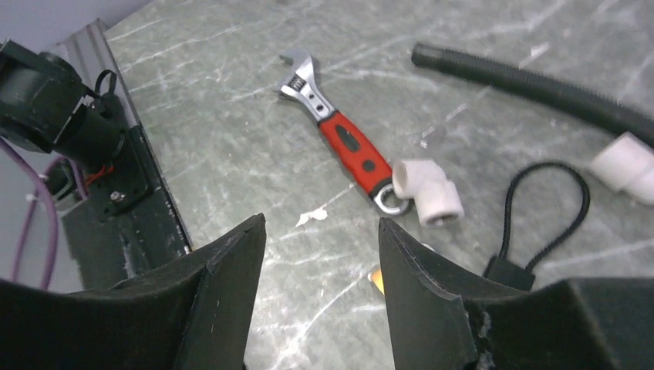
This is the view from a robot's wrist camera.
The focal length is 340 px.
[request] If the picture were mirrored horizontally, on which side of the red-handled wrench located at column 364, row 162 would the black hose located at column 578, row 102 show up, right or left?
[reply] left
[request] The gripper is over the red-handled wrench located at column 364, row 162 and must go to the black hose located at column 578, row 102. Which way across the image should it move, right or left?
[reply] right
